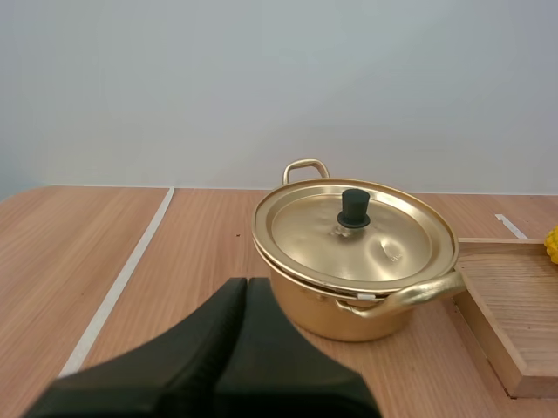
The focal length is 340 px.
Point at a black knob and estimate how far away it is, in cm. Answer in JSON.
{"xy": [353, 217], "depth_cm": 27.7}
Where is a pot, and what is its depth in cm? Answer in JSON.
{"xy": [357, 252], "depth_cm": 25.5}
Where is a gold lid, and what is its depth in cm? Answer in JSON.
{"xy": [405, 247], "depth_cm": 26.6}
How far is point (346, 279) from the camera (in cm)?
22.8
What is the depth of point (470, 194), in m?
0.504
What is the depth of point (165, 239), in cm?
38.7
